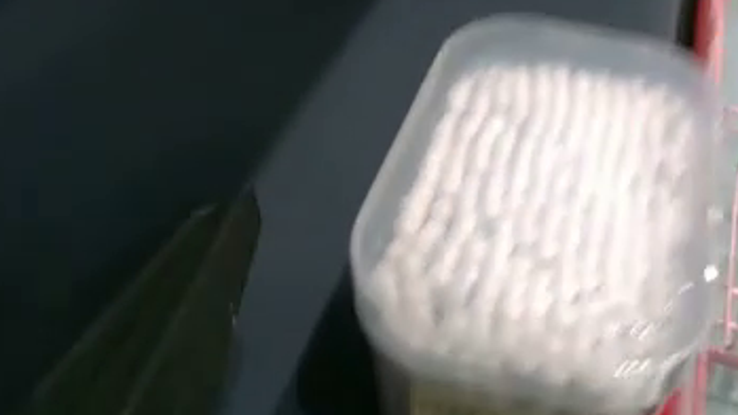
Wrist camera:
<question>Pixel (32,92): more than 29 inches from the lens or not?
A: No B: Yes</question>
<answer>A</answer>
<question>Pixel (483,310) closer than pixel (316,295)?
A: No B: Yes</question>
<answer>B</answer>
<question>Ranking pixel (591,238) and pixel (345,47) by distance from the camera, which comes out farther?
A: pixel (591,238) B: pixel (345,47)</question>
<answer>B</answer>
